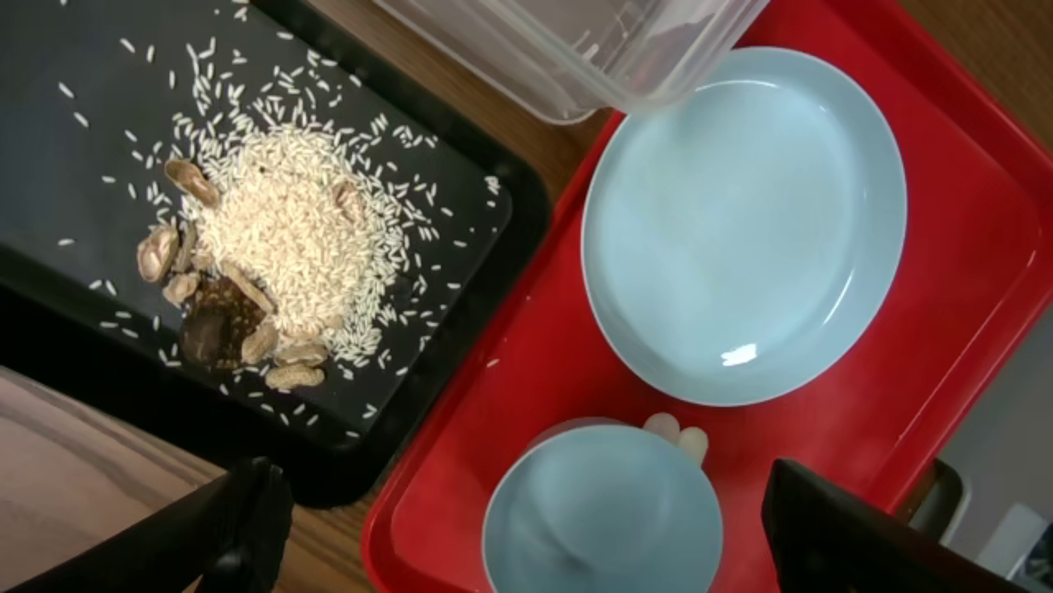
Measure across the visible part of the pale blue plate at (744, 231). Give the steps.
Actual span ≈ 18.2 cm
Opposite edges: (598, 325), (893, 138)
Span in pixels = √((893 − 598)² + (325 − 138)²) = 349 px
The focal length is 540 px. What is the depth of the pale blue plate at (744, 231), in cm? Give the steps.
Distance = focal length × actual span / span in pixels = 540 × 18.2 / 349 = 28.2 cm
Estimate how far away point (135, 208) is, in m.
0.239
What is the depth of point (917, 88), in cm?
29.7
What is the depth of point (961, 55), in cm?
30.0
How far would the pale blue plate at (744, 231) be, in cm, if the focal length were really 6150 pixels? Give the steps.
Distance = focal length × actual span / span in pixels = 6150 × 18.2 / 349 = 320.7 cm
